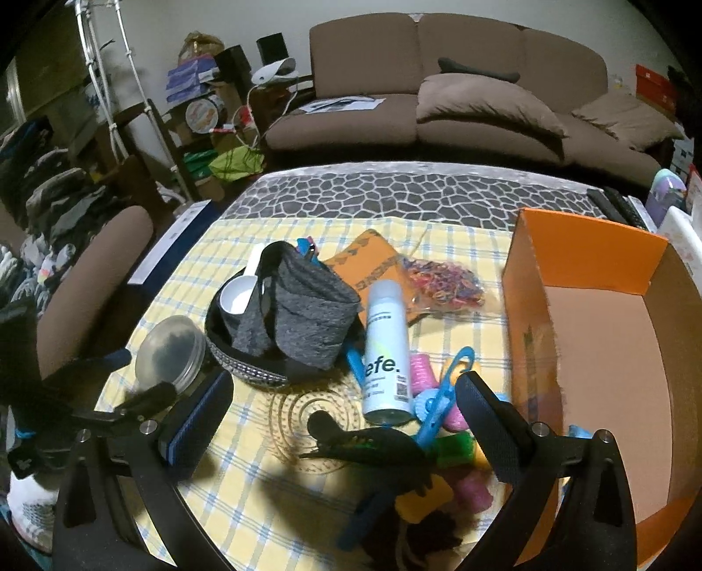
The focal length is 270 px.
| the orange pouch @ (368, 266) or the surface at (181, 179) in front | orange pouch @ (368, 266) |
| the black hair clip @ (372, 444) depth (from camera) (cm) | 14 |
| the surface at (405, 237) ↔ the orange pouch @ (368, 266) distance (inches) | 3 |
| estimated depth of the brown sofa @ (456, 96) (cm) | 64 |
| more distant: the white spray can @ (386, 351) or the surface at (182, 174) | surface at (182, 174) |
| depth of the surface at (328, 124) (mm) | 850 |
